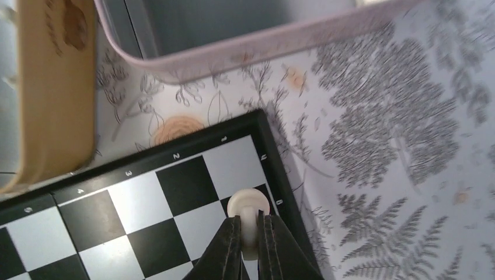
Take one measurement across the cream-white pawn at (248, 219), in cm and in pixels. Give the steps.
Actual size ~ 2.8 cm
Opposite edges: (248, 189), (248, 259)
Size in the image = 259 - 189 = 70 px
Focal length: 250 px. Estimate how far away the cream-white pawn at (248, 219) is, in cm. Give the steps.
Depth = focal length * actual size / size in the image = 250 * 2.8 / 70 = 10.0 cm
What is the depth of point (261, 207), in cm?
10.6
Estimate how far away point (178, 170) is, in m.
0.159
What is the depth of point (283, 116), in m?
0.178
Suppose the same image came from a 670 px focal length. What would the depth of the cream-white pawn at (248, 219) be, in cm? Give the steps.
Depth = focal length * actual size / size in the image = 670 * 2.8 / 70 = 26.8 cm
